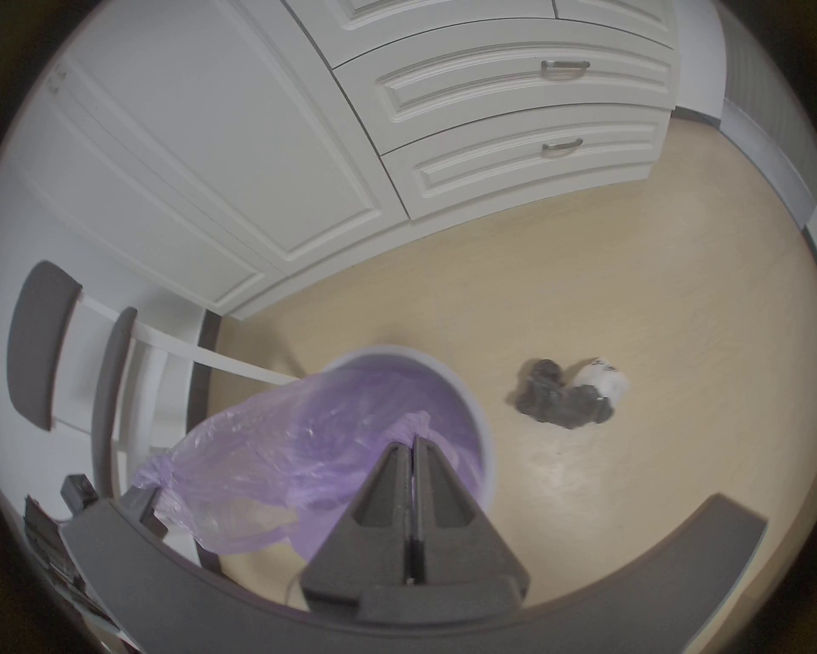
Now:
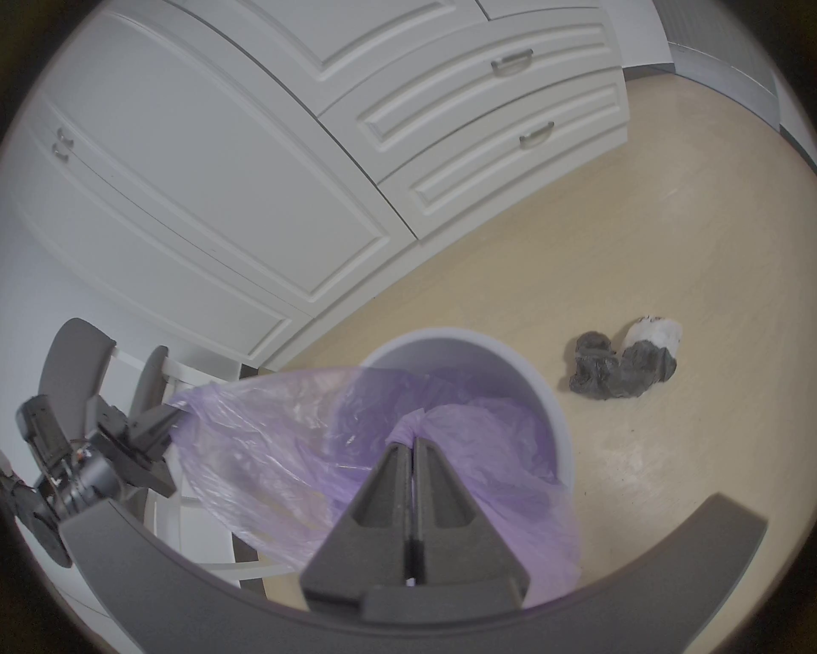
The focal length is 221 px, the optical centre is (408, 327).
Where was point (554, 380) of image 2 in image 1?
[503, 392]
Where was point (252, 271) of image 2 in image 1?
[229, 221]
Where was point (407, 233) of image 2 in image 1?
[400, 211]
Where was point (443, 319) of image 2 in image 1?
[416, 307]
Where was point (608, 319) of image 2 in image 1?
[568, 350]
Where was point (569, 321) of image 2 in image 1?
[533, 343]
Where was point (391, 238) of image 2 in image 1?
[383, 212]
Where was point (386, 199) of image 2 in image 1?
[386, 172]
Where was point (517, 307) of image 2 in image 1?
[489, 315]
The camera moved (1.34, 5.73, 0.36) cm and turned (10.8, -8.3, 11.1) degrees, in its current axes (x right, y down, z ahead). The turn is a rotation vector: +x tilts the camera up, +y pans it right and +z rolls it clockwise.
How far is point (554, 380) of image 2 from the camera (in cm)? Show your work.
Same point in image 1: (503, 392)
Lens distortion: too large to triangulate
Depth ≈ 32.0 cm
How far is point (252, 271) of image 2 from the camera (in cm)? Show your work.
Same point in image 1: (229, 221)
Lens distortion: too large to triangulate
Depth ≈ 49.0 cm
